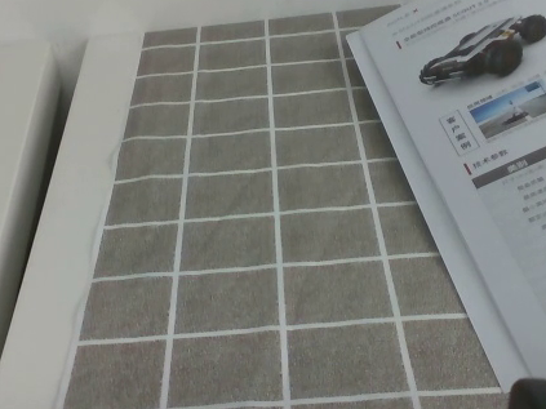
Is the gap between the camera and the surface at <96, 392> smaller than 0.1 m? No.
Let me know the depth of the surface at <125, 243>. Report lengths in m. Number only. 0.37
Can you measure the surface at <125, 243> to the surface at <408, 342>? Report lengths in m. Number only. 0.14
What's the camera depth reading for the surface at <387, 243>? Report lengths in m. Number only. 0.35
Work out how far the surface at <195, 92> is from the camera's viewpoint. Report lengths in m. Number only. 0.48
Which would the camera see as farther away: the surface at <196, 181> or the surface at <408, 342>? surface at <196, 181>
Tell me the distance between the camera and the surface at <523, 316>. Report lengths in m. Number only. 0.31
